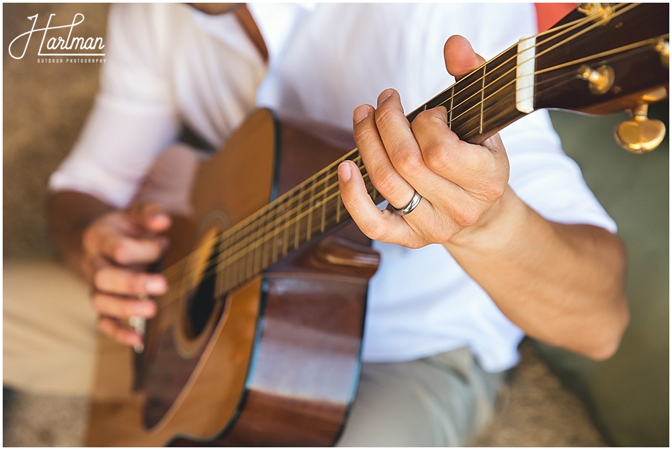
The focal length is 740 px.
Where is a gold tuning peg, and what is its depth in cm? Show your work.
Location: (640, 131)
Edge pixels: (616, 139), (664, 124)
Size in pixels = √((664 − 616)² + (139 − 124)²) = 50 px
True size ≈ 2.5 cm
Depth = focal length × true size / size in pixels = 740 × 2.5 / 50 = 37.0 cm
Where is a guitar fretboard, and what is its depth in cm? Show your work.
Location: (324, 196)
Edge pixels: (210, 273), (633, 7)
Size in pixels = √((633 − 210)² + (273 − 7)²) = 500 px
True size ≈ 33.5 cm
Depth = focal length × true size / size in pixels = 740 × 33.5 / 500 = 49.6 cm
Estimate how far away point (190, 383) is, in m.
0.641
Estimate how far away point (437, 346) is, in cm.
74.3
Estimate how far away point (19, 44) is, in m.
0.667
